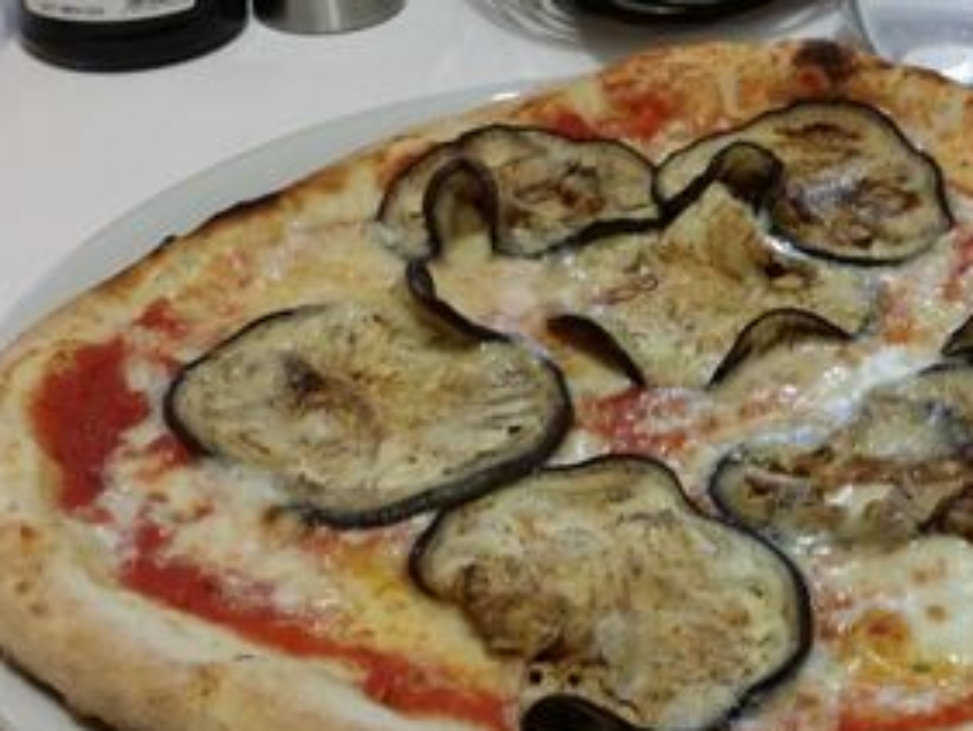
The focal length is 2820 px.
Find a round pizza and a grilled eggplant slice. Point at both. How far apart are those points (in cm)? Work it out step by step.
Round pizza: pixel (687, 479), depth ≈ 61.2 cm
Grilled eggplant slice: pixel (372, 410), depth ≈ 62.4 cm
Difference in the image plane ≈ 7.2 cm
Depth difference = 62.4 - 61.2 = 1.2 cm
Straight-line distance = √(difference in the image plane² + depth difference²) = √(7.2² + 1.2²) = 7.3 cm
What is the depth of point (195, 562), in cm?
58.2
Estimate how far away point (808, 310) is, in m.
0.658
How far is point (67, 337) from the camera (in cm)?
62.8
